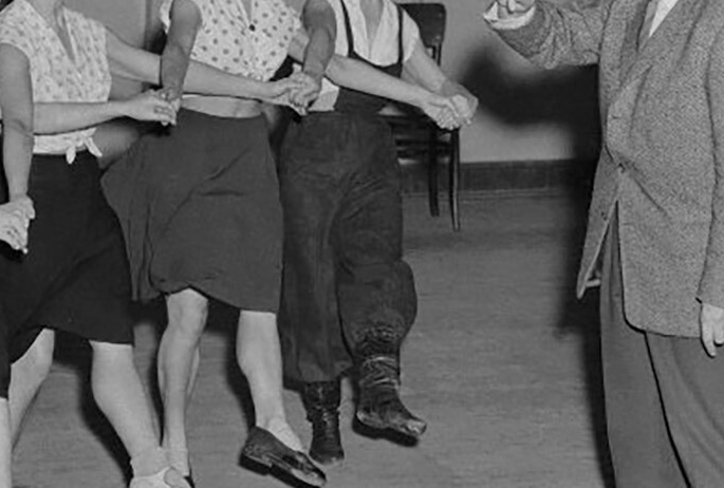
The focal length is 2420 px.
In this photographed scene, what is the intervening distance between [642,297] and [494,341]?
3.02m

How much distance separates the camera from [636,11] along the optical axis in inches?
208

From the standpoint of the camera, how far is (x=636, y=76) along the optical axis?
5.10 meters

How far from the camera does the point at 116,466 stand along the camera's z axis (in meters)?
6.59

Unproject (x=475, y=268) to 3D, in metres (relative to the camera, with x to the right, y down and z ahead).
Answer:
(0.43, 0.09, 9.26)

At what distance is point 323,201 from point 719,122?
1803 millimetres

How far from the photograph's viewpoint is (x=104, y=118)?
562 centimetres

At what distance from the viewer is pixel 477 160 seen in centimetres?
1098

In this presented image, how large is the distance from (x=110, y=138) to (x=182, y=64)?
428 cm

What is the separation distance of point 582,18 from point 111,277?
127 centimetres

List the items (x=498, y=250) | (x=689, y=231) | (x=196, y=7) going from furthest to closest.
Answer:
(x=498, y=250)
(x=196, y=7)
(x=689, y=231)

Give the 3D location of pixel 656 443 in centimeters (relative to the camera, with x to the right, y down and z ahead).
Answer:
(65, 44, 534)

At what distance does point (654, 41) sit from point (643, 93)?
11 cm

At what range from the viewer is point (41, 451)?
6.72 meters

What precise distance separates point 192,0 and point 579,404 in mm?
1943

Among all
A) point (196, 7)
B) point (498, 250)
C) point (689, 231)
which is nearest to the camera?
point (689, 231)

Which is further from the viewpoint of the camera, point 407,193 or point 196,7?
point 407,193

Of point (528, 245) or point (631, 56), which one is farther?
point (528, 245)

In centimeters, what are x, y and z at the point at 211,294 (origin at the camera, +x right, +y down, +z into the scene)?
(-38, 13, 616)

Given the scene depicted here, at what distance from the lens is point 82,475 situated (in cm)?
650

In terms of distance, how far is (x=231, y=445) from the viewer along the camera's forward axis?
6852 millimetres

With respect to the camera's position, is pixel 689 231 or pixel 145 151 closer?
pixel 689 231

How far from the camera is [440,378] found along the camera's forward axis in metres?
7.65
